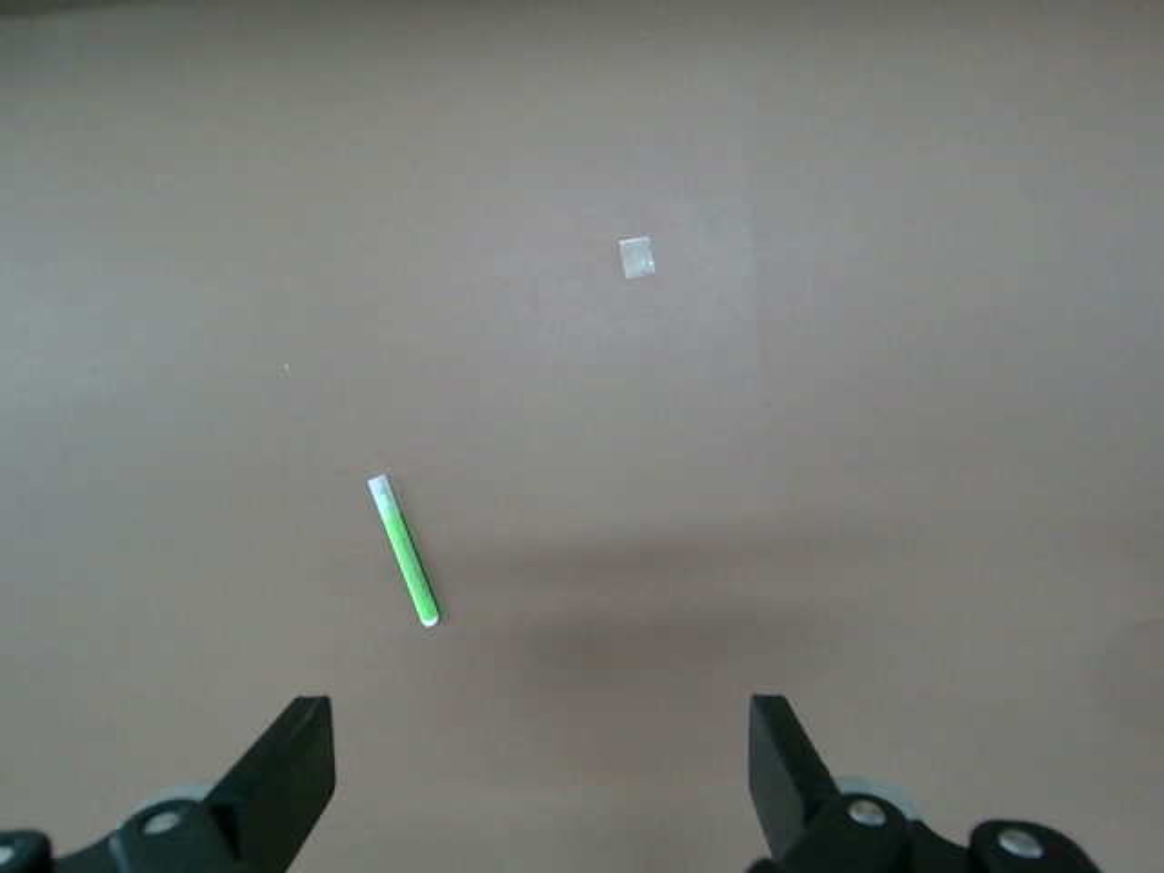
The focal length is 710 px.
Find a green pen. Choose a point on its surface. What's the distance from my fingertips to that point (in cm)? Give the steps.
Where the fingertips would meet: pixel (543, 710), depth: about 16.4 cm
Green pen: pixel (382, 491), depth: about 57.9 cm
Forward = object depth - fingertip depth = 57.9 - 16.4 = 41.5 cm
Right of the fingertips: about -15.8 cm
Down from the fingertips: about -2.3 cm
Straight-line distance = sqrt(forward^2 + right^2 + down^2) = sqrt(41.5^2 + (-15.8)^2 + (-2.3)^2) = 44.5 cm
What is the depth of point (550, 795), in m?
0.595
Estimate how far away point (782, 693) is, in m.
0.569
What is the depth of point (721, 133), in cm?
53.3
